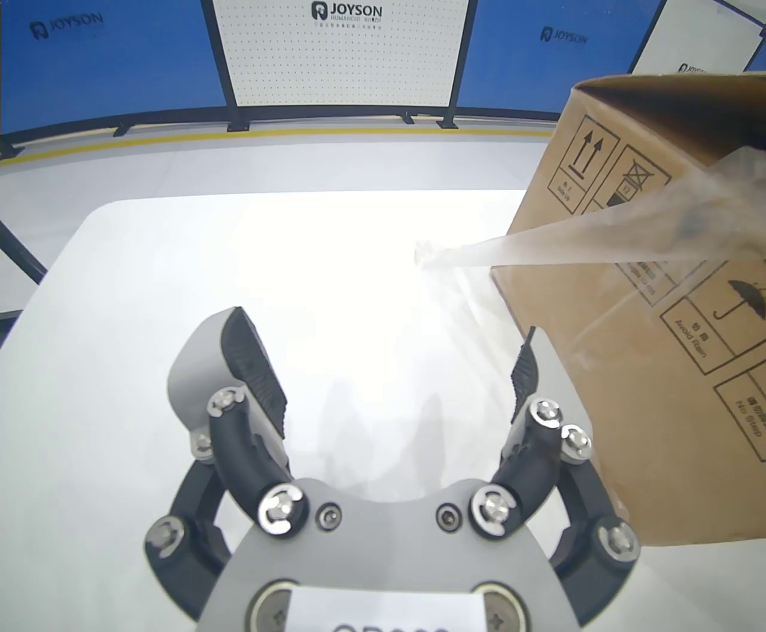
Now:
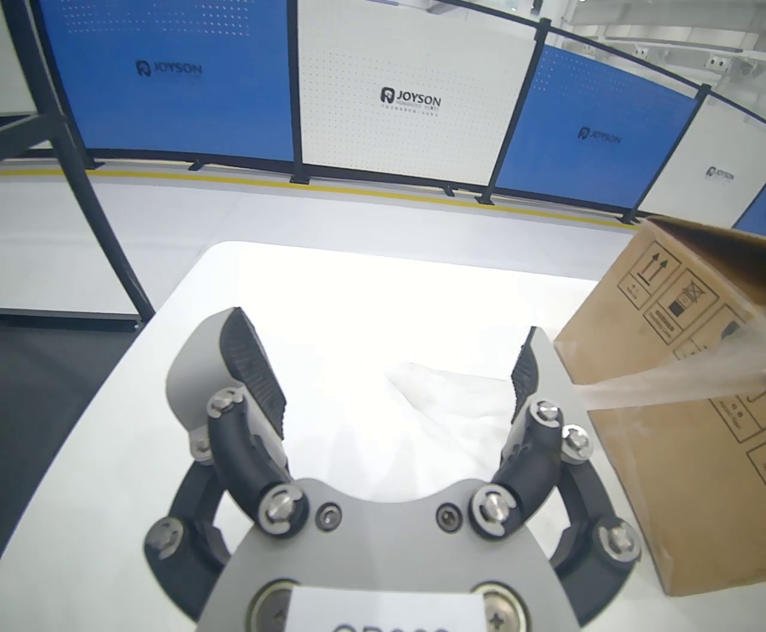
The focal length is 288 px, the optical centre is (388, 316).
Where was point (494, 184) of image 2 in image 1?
[455, 103]
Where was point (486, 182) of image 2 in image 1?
[446, 102]
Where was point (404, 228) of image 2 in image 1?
[363, 167]
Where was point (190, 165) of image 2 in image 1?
[115, 130]
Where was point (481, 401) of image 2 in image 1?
[402, 350]
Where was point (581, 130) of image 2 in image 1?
[544, 31]
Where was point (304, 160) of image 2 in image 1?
[238, 103]
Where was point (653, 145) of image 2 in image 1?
[621, 43]
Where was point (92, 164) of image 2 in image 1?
[11, 152]
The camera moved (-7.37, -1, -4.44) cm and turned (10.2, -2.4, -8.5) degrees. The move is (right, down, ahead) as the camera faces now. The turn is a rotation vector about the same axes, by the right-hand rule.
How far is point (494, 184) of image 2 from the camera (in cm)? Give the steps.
Same point in image 1: (455, 103)
Lens distortion: small
Without the rotation = (455, 103) rotated by (-10.2, 2.4, 8.5) degrees = (485, 183)
Disparity in x = 485 - 494 = -9 px, too small to triangulate
Depth by eye ≈ 233.2 cm
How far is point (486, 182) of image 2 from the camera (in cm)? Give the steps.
Same point in image 1: (446, 102)
Lens distortion: small
Without the rotation = (446, 102) rotated by (-10.2, 2.4, 8.5) degrees = (477, 181)
Disparity in x = 477 - 486 = -9 px, too small to triangulate
Depth by eye ≈ 233.4 cm
